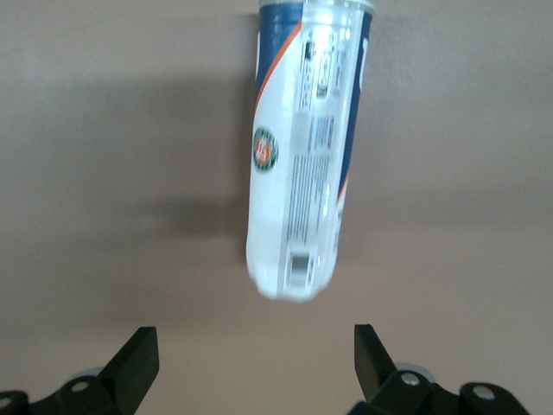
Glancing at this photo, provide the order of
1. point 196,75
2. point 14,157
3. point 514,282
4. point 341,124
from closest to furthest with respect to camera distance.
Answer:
point 341,124
point 196,75
point 14,157
point 514,282

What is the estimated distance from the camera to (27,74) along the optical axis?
0.265 metres

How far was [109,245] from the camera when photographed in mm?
319

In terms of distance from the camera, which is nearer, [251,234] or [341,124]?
[341,124]

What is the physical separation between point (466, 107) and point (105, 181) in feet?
1.028

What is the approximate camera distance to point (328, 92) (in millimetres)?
200

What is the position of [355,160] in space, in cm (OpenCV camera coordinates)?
(6.6, -4.2, 28.7)

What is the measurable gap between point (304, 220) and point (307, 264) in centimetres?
3.4

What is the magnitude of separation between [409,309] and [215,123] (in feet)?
0.865

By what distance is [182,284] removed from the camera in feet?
1.094

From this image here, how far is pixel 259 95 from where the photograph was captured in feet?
0.690

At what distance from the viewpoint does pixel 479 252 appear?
31.8 cm

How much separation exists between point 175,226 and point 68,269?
12.2cm

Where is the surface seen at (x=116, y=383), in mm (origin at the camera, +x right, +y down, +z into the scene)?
(-55, 59, 113)

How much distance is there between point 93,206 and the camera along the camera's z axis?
305 mm

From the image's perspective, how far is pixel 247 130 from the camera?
279mm

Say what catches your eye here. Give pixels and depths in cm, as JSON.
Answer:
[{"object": "can", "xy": [302, 164], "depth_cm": 21.3}]

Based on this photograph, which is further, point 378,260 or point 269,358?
point 269,358
